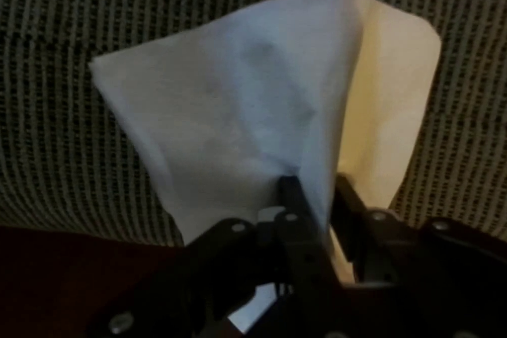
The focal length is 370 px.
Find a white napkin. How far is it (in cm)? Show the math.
Location: (280, 92)
Endpoints: (146, 166), (434, 69)
Size in pixels = sqrt((434 - 146)**2 + (166 - 69)**2) = 304 px
Real size ~ 13.6 cm
Distance from the camera = focal length * real size / size in pixels = 370 * 13.6 / 304 = 16.6 cm
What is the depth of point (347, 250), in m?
0.14
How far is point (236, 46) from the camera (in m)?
0.15
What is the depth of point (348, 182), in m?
0.16
